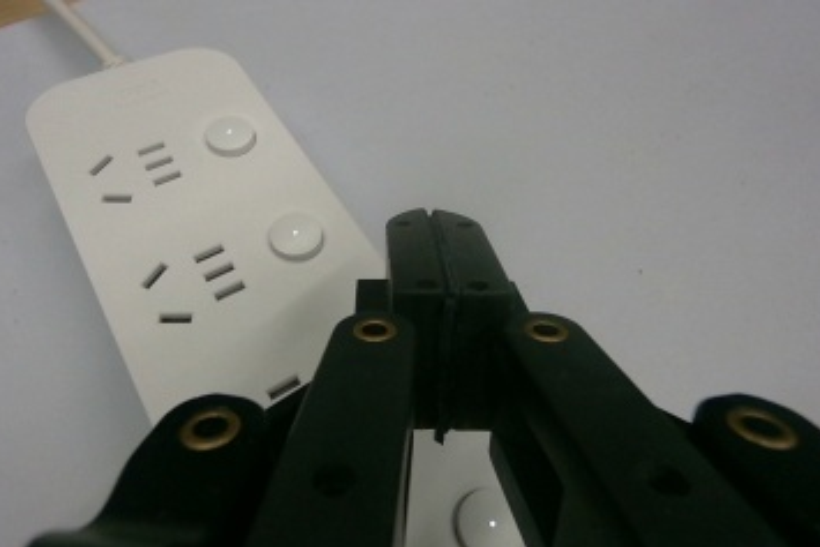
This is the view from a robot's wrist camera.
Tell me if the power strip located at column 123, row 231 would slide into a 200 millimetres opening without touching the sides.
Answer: yes
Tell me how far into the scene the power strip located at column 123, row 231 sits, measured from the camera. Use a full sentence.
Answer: The range from the camera to the power strip located at column 123, row 231 is 5.2 inches.
